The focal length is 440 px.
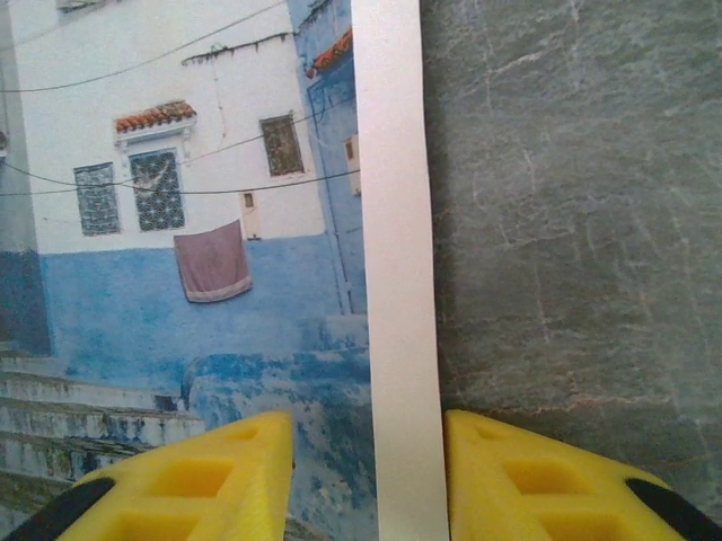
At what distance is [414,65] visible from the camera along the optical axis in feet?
0.289

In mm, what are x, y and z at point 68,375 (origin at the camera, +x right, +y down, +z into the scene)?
(-95, 35, 140)

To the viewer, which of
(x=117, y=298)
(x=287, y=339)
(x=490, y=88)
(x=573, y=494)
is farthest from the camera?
(x=117, y=298)

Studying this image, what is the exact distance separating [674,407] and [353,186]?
0.075m

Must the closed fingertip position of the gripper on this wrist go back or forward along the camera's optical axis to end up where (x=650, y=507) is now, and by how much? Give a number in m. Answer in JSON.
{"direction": "back", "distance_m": 0.035}

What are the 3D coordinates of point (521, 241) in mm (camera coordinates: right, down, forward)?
(30, -5, 86)

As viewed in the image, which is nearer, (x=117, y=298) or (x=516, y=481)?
(x=516, y=481)

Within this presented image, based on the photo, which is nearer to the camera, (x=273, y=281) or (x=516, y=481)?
(x=516, y=481)

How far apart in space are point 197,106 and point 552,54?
8.5 cm

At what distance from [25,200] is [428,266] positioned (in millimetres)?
135

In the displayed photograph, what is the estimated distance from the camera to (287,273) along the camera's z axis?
0.107m

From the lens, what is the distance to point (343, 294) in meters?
0.101

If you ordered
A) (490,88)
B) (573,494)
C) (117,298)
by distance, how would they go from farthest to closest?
(117,298)
(490,88)
(573,494)

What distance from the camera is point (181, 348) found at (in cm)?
12.1

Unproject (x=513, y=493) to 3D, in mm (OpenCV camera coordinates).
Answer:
(21, 32, 62)

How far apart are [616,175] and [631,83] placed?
0.053ft

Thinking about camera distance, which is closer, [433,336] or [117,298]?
[433,336]

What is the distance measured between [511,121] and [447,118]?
0.013 m

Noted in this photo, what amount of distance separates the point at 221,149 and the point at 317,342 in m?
0.054

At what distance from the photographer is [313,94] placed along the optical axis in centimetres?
10.0

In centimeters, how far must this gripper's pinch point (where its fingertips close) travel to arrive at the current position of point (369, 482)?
1.8

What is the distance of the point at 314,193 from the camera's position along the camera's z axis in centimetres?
10.2

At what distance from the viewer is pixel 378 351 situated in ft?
0.305

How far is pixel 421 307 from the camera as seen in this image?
0.293ft

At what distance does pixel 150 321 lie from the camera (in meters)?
0.125

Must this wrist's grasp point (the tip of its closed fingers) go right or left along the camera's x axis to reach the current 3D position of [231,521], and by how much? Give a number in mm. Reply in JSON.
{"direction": "left", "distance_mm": 18}

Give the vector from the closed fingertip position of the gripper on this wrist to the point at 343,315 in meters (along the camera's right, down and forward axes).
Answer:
(-0.005, -0.024, 0.008)
